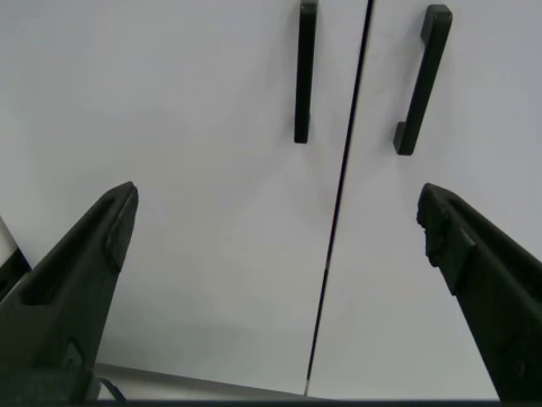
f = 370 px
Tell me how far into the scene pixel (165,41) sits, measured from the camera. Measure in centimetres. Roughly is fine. 29 centimetres.
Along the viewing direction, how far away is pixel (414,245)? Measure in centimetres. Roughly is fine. 36 centimetres.
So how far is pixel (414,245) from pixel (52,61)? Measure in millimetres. 368 millimetres.
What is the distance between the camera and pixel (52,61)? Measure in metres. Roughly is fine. 0.31 metres.
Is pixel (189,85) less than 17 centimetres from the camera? No.
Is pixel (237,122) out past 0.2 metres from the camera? Yes.
